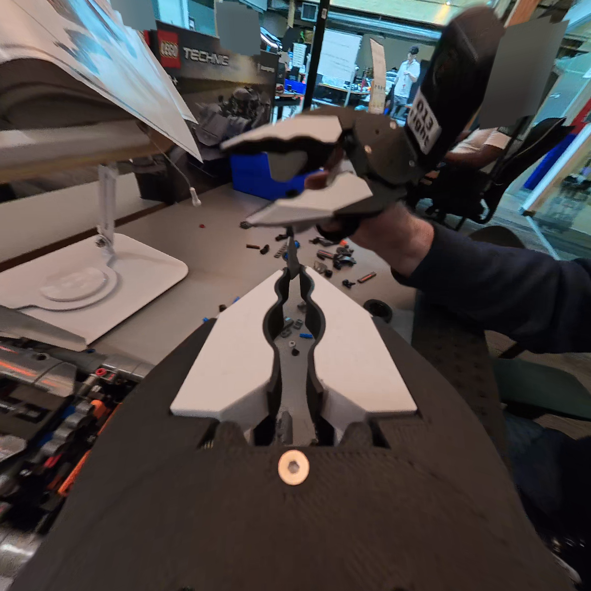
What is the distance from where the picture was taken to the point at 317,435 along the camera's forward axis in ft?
0.765

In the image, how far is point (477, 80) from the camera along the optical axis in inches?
5.61

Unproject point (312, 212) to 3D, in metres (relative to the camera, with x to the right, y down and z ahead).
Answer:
(0.013, -0.061, 0.182)

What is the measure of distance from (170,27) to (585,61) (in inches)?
237.22

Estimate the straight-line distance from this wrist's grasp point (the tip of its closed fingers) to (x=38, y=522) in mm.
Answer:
213

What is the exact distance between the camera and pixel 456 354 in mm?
315

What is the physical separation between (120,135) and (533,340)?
1.742 ft

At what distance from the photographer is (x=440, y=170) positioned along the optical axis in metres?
1.608

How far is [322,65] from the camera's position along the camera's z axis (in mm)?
4618

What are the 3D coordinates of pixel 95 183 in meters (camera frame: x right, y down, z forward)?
(-0.410, -0.229, 0.509)

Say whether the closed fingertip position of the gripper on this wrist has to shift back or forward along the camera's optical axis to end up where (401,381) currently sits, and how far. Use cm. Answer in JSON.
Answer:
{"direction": "back", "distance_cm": 8.1}

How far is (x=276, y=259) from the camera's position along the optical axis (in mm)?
431

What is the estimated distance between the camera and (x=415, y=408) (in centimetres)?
6.4

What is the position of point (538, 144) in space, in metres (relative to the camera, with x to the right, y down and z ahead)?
(1.492, -0.930, 1.525)

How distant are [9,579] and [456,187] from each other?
7.116 ft

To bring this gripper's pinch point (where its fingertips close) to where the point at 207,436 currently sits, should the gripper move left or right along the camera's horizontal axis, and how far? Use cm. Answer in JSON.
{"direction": "left", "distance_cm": 2.1}

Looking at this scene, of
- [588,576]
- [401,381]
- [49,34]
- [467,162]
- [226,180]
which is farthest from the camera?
[467,162]

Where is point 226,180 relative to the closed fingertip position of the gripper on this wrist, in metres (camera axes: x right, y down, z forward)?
(-0.176, -0.277, 0.481)

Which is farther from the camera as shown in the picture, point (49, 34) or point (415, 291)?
point (415, 291)

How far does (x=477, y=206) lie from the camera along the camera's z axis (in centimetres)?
175.1

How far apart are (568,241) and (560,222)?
19.50 inches

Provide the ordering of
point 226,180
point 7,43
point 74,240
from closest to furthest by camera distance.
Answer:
point 7,43 < point 74,240 < point 226,180

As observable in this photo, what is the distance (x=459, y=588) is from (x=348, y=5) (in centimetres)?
776.3

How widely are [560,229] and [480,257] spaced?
4369mm

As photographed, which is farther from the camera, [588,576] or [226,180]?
[226,180]

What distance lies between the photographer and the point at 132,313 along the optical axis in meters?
0.294
